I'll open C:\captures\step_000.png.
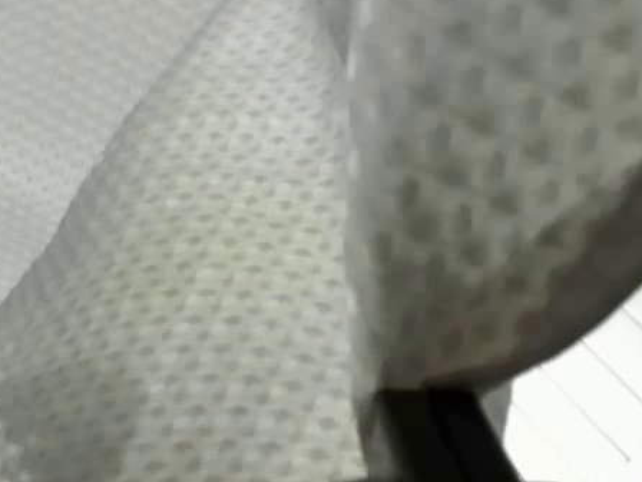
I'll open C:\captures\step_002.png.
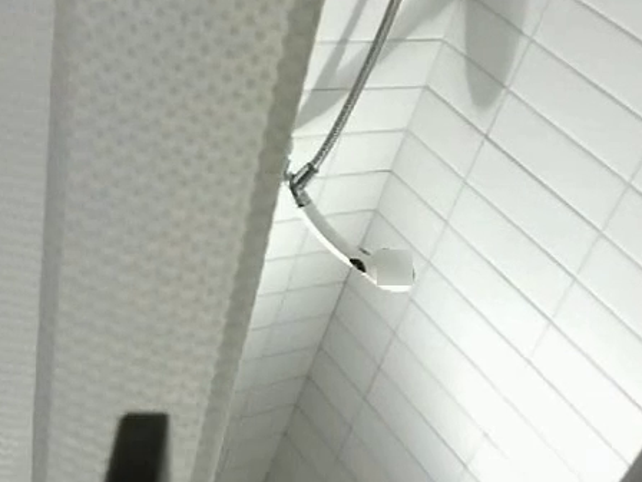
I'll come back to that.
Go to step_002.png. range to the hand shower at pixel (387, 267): 1.639 metres.
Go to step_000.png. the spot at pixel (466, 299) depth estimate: 0.163 metres.
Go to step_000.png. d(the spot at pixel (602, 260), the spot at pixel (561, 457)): 1.305 metres.
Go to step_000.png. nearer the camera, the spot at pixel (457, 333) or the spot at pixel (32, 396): The spot at pixel (457, 333).
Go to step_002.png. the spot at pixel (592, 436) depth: 1.383 metres.
